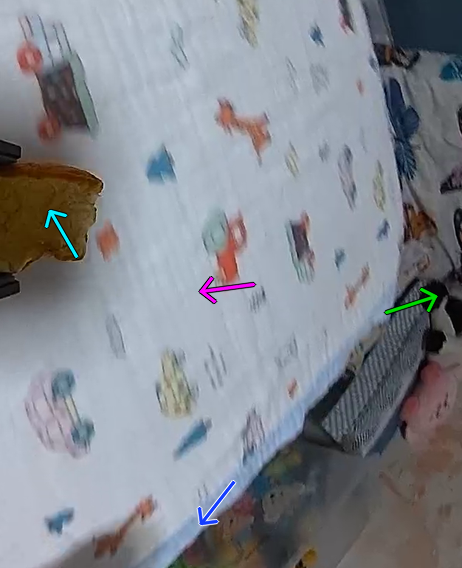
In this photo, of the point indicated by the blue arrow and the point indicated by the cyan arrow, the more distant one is the point indicated by the blue arrow.
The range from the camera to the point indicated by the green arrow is 1209mm.
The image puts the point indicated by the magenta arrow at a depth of 253mm.
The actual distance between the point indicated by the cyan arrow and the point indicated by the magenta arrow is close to 150mm.
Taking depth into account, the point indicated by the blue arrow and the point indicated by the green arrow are 1087mm apart.
